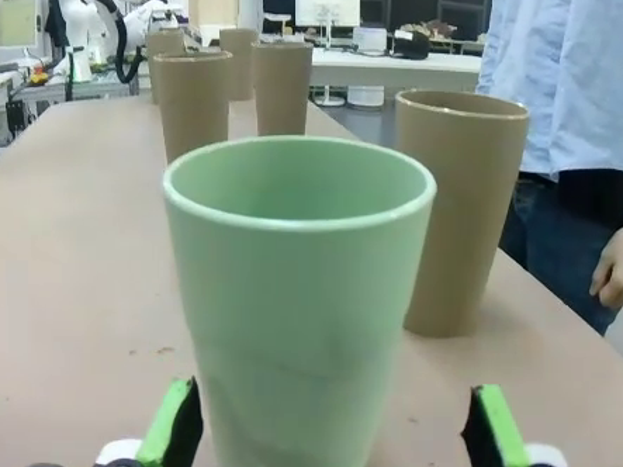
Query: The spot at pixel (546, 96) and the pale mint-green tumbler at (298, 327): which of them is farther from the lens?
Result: spot at pixel (546, 96)
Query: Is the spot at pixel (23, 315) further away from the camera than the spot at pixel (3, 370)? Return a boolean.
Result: true
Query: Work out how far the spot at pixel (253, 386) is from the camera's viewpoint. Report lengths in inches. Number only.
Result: 5.9
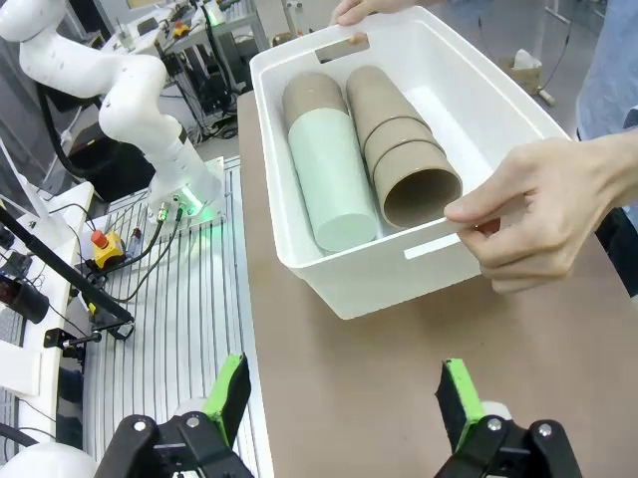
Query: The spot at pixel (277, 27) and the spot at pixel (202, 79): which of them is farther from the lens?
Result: spot at pixel (277, 27)
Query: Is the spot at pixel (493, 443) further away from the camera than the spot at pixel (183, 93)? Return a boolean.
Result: false
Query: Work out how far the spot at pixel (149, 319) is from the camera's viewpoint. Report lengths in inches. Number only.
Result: 29.8
